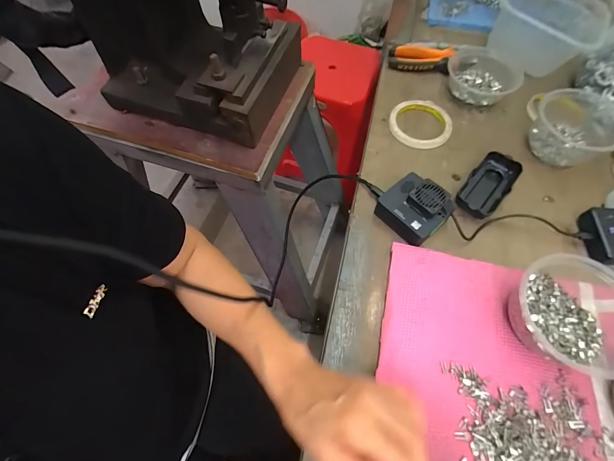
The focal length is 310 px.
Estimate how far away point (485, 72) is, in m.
0.506
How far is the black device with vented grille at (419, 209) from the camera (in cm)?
40.2
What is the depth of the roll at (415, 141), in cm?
49.4
